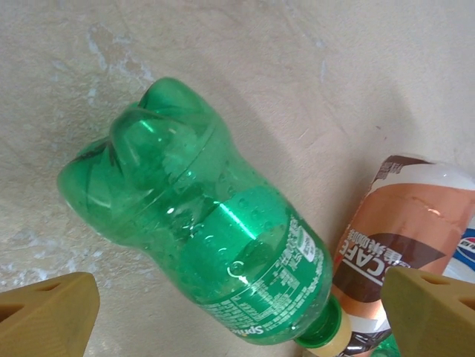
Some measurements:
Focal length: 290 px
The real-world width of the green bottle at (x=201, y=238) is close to 2 inches.
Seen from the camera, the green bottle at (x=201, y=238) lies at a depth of 4 inches.
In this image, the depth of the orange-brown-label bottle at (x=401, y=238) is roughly 6 inches.
